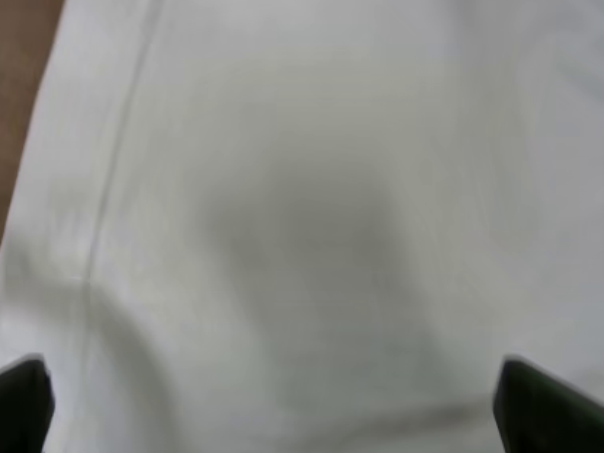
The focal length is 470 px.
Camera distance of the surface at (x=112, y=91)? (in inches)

5.5 in

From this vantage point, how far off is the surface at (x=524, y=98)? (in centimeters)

19.5 cm

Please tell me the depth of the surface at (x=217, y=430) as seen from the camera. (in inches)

6.8 in

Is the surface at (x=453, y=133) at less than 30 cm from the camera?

yes

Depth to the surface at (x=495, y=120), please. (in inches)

7.5 in

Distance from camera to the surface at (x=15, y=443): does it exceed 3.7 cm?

yes

